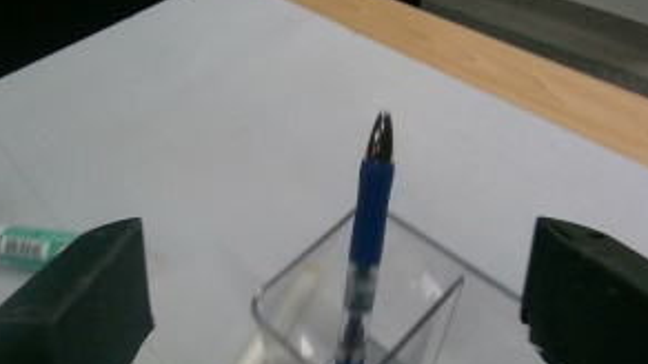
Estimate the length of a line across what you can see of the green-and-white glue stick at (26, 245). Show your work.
True span: about 2.4 cm
Edges: (23, 267), (29, 227)
Span in the image = sqrt((29 - 23)^2 + (267 - 227)^2) = 40 px
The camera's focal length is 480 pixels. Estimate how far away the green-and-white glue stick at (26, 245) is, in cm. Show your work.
Distance from the camera = focal length * true span / span in the image = 480 * 2.4 / 40 = 28.8 cm
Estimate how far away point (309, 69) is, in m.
0.407
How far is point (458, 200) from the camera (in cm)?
30.5
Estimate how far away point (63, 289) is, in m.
0.070
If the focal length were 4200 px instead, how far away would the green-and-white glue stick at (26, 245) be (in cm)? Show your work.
Distance from the camera = focal length * true span / span in the image = 4200 * 2.4 / 40 = 252.0 cm
